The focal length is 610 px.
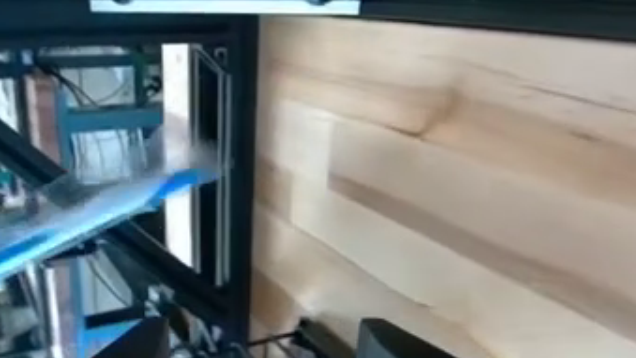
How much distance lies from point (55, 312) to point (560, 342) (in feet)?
4.379

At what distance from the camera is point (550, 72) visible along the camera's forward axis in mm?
237

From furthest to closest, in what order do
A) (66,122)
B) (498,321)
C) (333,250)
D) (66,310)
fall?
1. (66,310)
2. (66,122)
3. (333,250)
4. (498,321)

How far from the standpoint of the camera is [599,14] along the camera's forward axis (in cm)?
22.0

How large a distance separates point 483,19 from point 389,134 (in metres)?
0.074

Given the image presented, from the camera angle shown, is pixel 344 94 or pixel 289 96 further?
pixel 289 96

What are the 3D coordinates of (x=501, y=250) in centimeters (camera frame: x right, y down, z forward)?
(7.4, 3.0, 26.2)

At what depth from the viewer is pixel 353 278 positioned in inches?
13.84

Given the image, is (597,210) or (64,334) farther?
(64,334)

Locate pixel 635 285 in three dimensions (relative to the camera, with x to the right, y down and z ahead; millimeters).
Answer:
(104, 36, 217)

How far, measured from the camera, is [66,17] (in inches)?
13.38

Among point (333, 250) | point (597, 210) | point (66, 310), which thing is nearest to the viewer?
point (597, 210)

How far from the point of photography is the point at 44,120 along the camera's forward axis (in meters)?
1.213

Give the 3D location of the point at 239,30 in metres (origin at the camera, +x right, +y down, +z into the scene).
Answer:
(-0.052, -0.095, 0.399)

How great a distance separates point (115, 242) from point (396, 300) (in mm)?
193

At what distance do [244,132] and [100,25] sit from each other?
0.392 feet

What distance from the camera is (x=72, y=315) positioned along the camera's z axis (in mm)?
1360

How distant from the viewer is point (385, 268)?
0.327m

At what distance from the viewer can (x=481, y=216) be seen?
0.270 m

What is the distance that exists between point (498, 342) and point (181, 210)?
381 millimetres

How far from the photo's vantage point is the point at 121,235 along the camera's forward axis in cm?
39.6

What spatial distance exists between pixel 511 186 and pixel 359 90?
0.341ft

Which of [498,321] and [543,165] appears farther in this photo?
[498,321]
